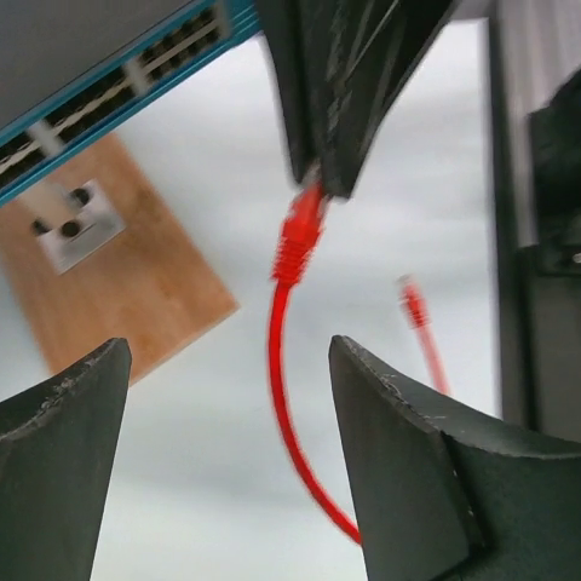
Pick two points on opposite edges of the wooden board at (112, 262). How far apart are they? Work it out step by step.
True size ≈ 21.4 cm
Opposite edges: (29, 322), (174, 219)
Size in the image = √((174 − 29)² + (322 − 219)²) = 178 px
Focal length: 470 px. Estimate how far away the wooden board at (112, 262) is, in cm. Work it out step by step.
Depth = focal length × true size ÷ size in the image = 470 × 21.4 ÷ 178 = 56.5 cm
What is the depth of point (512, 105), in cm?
53.9
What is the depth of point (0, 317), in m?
0.586
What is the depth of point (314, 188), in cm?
16.0
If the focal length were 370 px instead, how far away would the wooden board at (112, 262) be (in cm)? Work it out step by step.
Depth = focal length × true size ÷ size in the image = 370 × 21.4 ÷ 178 = 44.5 cm
